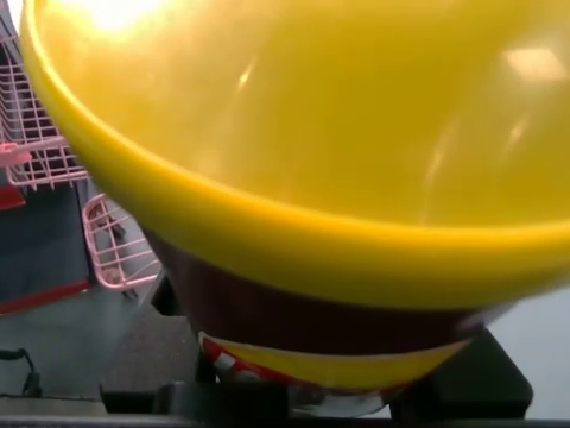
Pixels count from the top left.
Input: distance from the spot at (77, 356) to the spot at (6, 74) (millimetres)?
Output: About 763 millimetres.
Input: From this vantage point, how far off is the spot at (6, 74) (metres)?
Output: About 0.597 metres.
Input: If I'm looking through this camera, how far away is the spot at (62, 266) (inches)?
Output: About 39.4 inches.
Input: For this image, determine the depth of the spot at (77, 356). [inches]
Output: About 40.7 inches.
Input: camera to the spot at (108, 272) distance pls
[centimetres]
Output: About 101.7 centimetres.
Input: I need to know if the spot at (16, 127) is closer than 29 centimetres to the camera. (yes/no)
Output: No.
